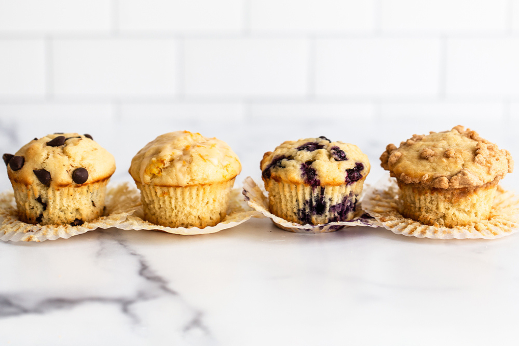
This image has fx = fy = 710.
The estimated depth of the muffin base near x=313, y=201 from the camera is 48 centimetres.
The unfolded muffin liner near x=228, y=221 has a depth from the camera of 49 centimetres.
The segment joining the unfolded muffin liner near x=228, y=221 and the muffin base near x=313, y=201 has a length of 6 centimetres.
